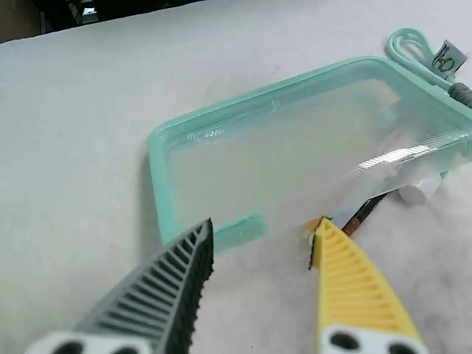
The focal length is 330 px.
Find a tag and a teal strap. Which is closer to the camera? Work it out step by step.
Tag: at (450, 58), depth ~ 28.6 cm
Teal strap: at (405, 33), depth ~ 34.3 cm
Comparison: 28.6 < 34.3
Closer: tag
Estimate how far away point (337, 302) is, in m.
0.09
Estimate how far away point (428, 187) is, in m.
0.23
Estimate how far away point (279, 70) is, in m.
0.33
